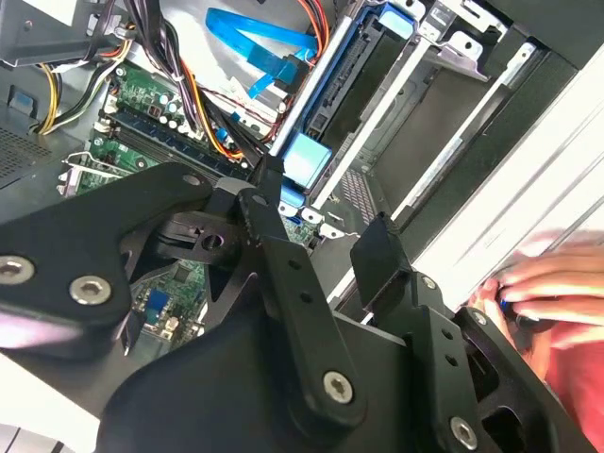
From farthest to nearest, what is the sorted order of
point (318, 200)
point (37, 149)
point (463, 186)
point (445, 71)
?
point (37, 149) → point (445, 71) → point (318, 200) → point (463, 186)

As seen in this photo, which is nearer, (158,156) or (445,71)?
(445,71)

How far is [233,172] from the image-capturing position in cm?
35.1

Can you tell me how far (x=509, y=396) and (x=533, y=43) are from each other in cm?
16.1

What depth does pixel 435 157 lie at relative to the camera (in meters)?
0.20

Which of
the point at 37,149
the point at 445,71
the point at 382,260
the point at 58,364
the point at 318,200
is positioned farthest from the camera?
the point at 37,149

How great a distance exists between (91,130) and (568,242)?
1.724ft

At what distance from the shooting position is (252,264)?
0.306ft

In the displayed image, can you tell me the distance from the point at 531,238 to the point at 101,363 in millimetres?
463

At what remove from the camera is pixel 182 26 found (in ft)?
1.08

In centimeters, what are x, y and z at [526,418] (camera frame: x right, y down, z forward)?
(5.5, 4.8, 9.1)

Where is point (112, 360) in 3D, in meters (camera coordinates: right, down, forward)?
(-0.033, 0.024, 0.066)

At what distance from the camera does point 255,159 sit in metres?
0.29

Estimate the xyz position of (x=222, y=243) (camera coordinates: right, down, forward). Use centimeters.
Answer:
(-2.3, 0.6, 10.9)

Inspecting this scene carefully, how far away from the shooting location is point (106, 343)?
0.06 metres

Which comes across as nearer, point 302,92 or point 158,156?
point 302,92

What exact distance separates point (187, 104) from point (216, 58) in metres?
0.08

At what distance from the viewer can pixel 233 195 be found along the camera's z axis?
0.11m

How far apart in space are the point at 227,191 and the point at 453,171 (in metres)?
0.14

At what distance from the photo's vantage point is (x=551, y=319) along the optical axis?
399mm

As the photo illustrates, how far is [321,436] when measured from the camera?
60 mm

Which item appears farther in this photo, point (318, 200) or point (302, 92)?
point (318, 200)

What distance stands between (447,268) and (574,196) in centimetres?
15.1
